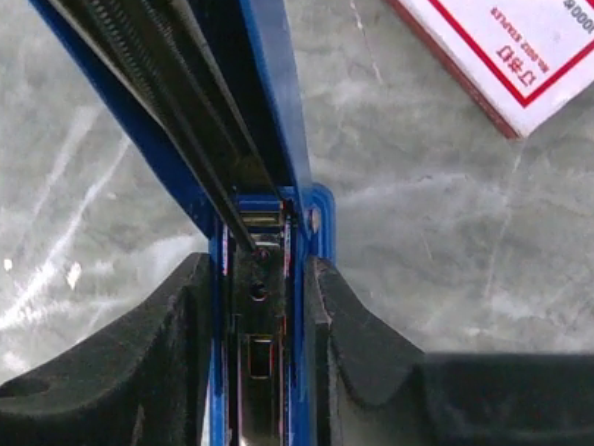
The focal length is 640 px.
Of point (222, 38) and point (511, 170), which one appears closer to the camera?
point (222, 38)

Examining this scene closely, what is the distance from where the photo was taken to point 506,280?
0.166m

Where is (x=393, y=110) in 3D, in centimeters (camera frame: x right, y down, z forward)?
(2.5, -2.9, 16.2)

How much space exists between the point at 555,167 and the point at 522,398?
13.9cm

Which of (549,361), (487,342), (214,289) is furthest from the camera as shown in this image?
(487,342)

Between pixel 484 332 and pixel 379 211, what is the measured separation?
4.2 centimetres

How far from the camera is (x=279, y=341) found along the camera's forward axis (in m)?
0.144

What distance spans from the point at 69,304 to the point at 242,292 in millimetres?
64

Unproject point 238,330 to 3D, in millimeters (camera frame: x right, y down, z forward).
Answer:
(-13, 24, 145)

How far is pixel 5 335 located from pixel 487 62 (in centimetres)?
15.0

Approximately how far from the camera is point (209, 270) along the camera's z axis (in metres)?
0.143

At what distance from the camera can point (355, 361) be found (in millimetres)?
85

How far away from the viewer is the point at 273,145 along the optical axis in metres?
0.114

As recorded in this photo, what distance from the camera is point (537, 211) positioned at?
0.163 metres

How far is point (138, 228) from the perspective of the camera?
0.174 m

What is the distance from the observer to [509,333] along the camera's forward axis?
0.551 feet

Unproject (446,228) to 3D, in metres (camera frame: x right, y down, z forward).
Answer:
(0.039, 0.001, 0.166)

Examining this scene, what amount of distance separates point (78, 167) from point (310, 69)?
0.226 ft

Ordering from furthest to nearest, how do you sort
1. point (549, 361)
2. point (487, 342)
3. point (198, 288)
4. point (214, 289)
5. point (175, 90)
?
point (487, 342)
point (214, 289)
point (198, 288)
point (175, 90)
point (549, 361)

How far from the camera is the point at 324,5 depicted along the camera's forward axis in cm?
16.0

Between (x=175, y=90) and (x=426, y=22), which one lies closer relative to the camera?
(x=175, y=90)

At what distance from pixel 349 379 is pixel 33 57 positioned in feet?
0.450
